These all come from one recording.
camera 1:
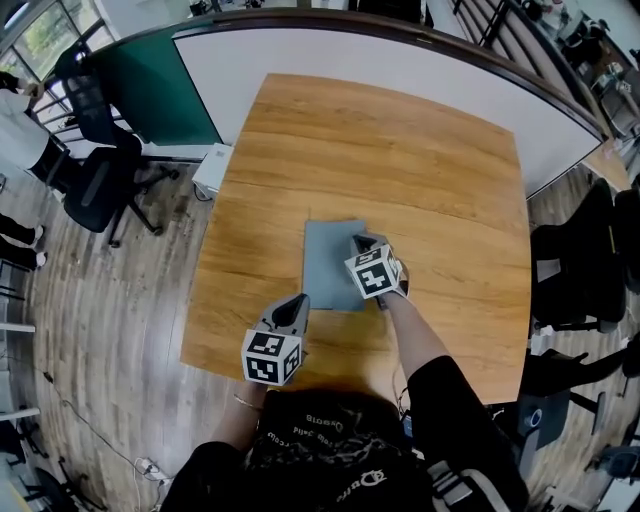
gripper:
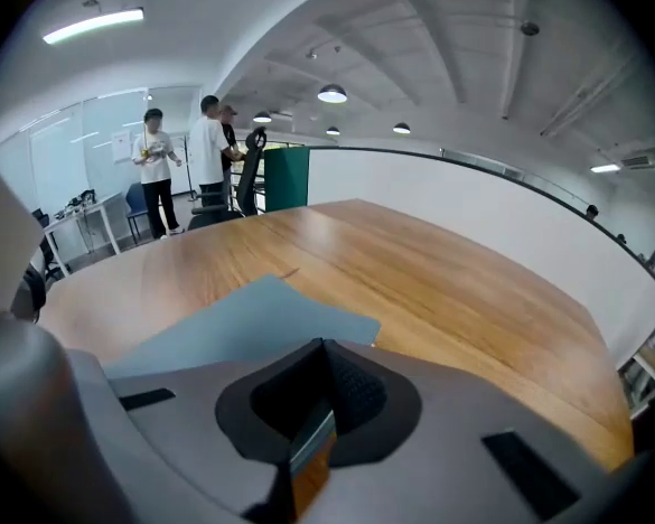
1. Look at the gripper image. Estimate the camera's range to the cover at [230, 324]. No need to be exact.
145 millimeters
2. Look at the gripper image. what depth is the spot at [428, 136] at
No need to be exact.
4372 millimeters
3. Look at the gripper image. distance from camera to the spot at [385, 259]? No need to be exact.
301 millimeters
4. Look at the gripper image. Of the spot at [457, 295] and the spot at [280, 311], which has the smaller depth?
The spot at [280, 311]
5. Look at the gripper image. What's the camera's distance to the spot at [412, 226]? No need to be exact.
486 millimeters
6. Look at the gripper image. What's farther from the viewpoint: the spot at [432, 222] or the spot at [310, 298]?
The spot at [432, 222]
